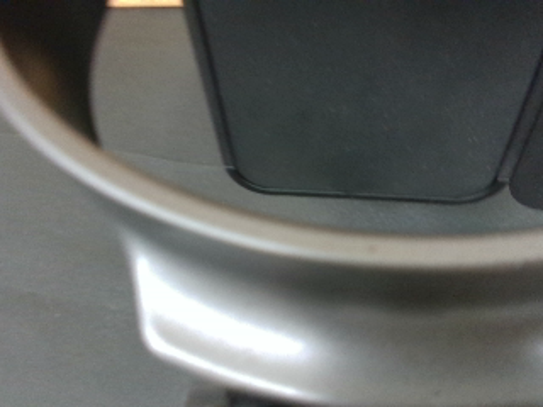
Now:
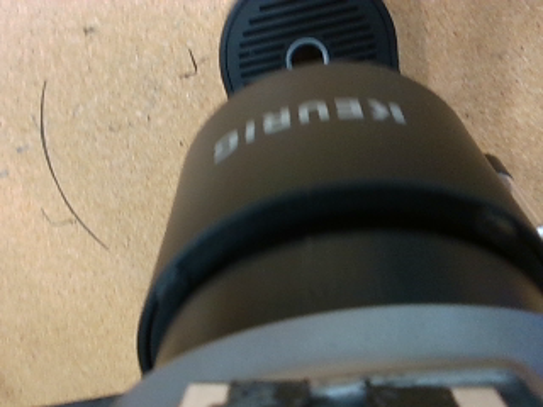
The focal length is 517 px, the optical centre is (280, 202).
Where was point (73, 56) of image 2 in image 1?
out of view
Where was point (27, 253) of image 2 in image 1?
out of view
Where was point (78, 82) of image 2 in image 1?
out of view
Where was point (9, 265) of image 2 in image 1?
out of view
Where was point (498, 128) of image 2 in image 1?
out of view
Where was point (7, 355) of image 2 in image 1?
out of view
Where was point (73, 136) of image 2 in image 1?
out of view
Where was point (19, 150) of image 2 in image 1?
out of view
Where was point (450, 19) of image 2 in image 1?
out of view
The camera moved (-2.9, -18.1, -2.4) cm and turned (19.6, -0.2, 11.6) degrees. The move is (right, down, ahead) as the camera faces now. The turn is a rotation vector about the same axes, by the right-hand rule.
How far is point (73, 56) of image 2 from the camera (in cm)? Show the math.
Same point in image 1: out of view, so can't triangulate
Estimated depth ≈ 37.6 cm
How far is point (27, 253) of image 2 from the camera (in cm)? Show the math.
Same point in image 1: out of view, so can't triangulate
Estimated depth ≈ 47.7 cm
